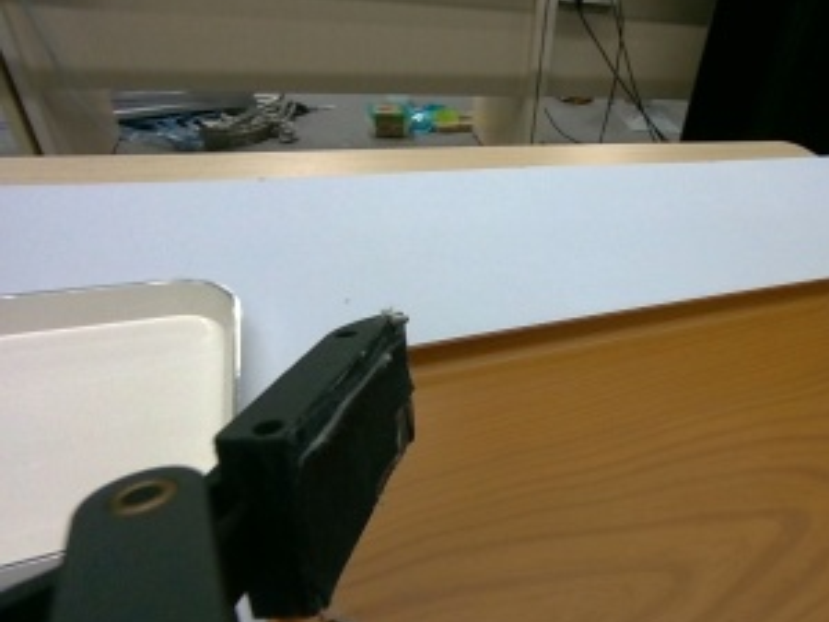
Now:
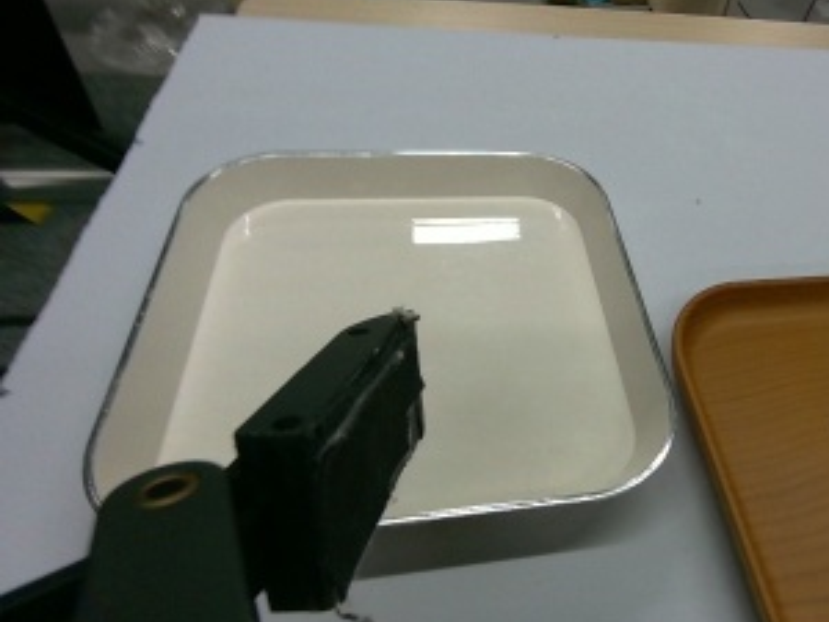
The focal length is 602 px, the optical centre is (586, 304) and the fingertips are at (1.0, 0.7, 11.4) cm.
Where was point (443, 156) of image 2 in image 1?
[93, 290]
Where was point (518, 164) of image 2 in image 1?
[168, 289]
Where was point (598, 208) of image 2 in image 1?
[230, 317]
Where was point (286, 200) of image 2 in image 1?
out of view
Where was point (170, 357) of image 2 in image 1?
out of view
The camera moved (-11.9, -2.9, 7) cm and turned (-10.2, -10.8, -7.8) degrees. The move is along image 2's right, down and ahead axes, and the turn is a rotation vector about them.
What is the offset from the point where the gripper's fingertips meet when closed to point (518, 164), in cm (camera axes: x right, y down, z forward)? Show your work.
In image 1: (168, 289)
Lens distortion: small
With the camera's turn undone = (168, 289) rotated by (10.2, 10.8, 7.8) degrees = (322, 142)
Disparity in x = 322 - 518 = -196 px
Pixels from centre = 322 - 586 = -264 px
Depth = (focal length × move right - pixels from centre × move ahead) / disparity = (602 × (-11.9) - (-264) × 7) / (-196) = (-7163.8 - (-1848)) / (-196) = -5315.8 / (-196) = 27.1 cm
Right of the camera = (x - centre x) × depth / focal length = (518 - 586) × 27.1 / 602 = -3.1 cm
Down from the camera = (y - centre y) × depth / focal length = (164 - 304) × 27.1 / 602 = -6.3 cm
From the fingertips = (right, down, depth) - fingertips = (-3.1, -6.3, 27.1) - (1.0, 0.7, 11.4) = (-4.1, -7.0, 15.7) cm
If I closed now, would that point be between the fingertips? no
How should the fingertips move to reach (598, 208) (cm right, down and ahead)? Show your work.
In image 1: (230, 317)
Lens distortion: small
With the camera's turn undone = (230, 317) rotated by (10.2, 10.8, 7.8) degrees = (373, 175)
Disparity in x = 373 - 598 = -225 px
Pixels from centre = 373 - 586 = -213 px
Depth = (focal length × move right - pixels from centre × move ahead) / disparity = (602 × (-11.9) - (-213) × 7) / (-225) = (-7163.8 - (-1491)) / (-225) = -5672.8 / (-225) = 25.2 cm
Right of the camera = (x - centre x) × depth / focal length = (598 - 586) × 25.2 / 602 = 0.5 cm
Down from the camera = (y - centre y) × depth / focal length = (208 - 304) × 25.2 / 602 = -4.0 cm
From the fingertips = (right, down, depth) - fingertips = (0.5, -4.0, 25.2) - (1.0, 0.7, 11.4) = (-0.5, -4.7, 13.8) cm
If I closed now, would that point be between the fingertips? no
